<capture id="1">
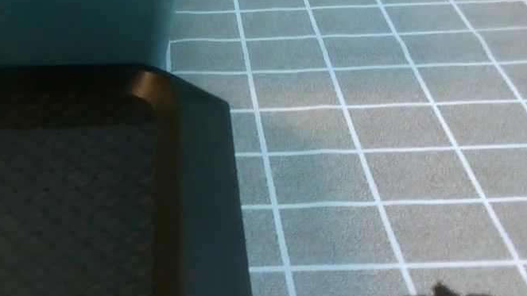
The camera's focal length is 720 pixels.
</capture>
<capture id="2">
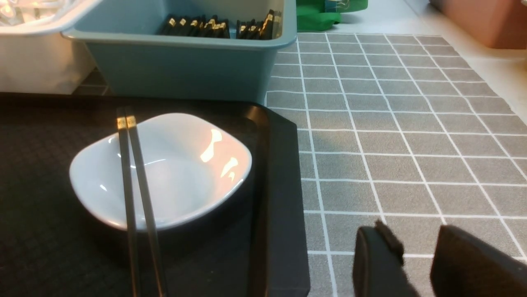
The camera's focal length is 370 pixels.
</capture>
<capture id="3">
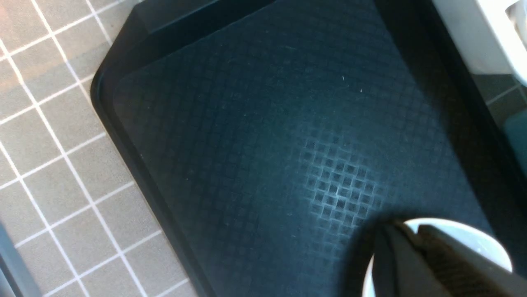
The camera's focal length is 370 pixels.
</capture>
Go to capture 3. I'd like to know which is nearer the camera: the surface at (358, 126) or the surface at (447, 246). Between the surface at (358, 126) and the surface at (447, 246), the lens is nearest to the surface at (447, 246).
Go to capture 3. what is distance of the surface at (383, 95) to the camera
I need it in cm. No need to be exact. By my estimate, the surface at (383, 95) is 34 cm from the camera.
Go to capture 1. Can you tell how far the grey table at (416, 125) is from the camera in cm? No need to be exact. The distance from the camera to the grey table at (416, 125) comes out to 36 cm.
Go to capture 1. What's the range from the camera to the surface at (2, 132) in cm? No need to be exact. From where the picture was taken, the surface at (2, 132) is about 35 cm away.
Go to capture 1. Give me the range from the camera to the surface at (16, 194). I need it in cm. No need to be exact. The distance from the camera to the surface at (16, 194) comes out to 31 cm.
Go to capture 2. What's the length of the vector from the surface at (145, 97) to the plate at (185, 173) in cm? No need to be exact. A string stretched from the surface at (145, 97) to the plate at (185, 173) would measure 14 cm.
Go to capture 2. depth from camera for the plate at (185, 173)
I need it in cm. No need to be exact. The plate at (185, 173) sits 31 cm from the camera.
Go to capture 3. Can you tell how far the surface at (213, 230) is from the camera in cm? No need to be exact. The image puts the surface at (213, 230) at a depth of 32 cm.
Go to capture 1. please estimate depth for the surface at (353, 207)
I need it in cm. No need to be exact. The surface at (353, 207) appears at a camera distance of 31 cm.
